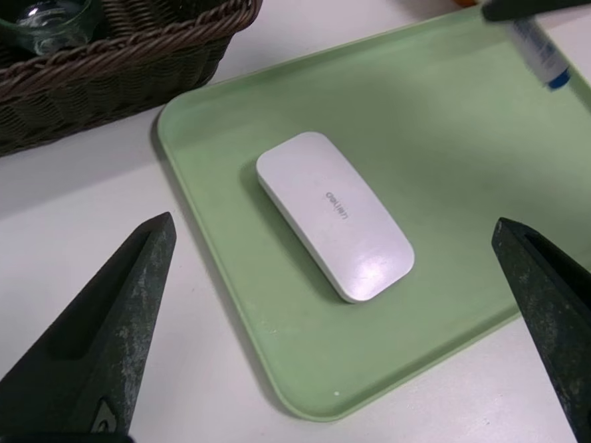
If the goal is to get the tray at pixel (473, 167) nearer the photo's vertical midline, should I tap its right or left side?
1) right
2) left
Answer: 1) right
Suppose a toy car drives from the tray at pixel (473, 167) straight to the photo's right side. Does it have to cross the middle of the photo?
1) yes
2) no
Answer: 2) no
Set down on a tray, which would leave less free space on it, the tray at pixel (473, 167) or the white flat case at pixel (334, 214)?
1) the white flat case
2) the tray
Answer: 2) the tray
